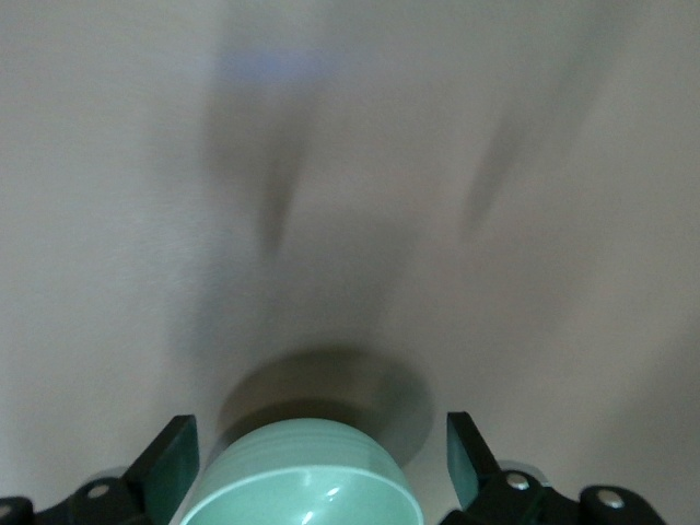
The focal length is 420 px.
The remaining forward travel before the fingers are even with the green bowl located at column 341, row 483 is 9 centimetres.
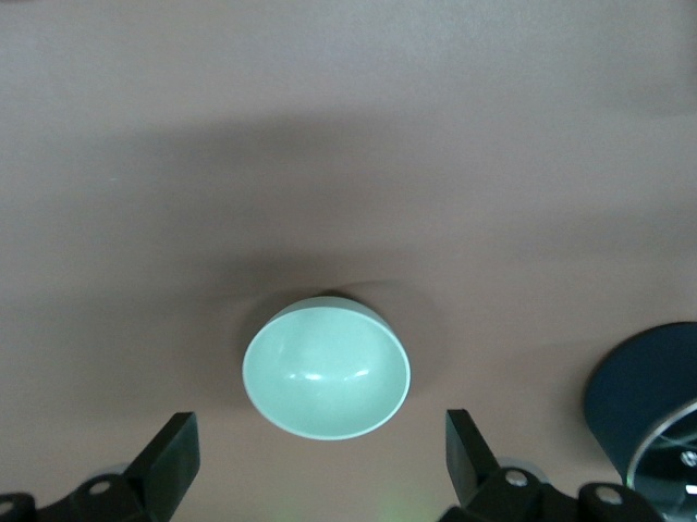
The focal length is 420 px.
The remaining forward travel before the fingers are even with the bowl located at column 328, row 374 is 22 centimetres.
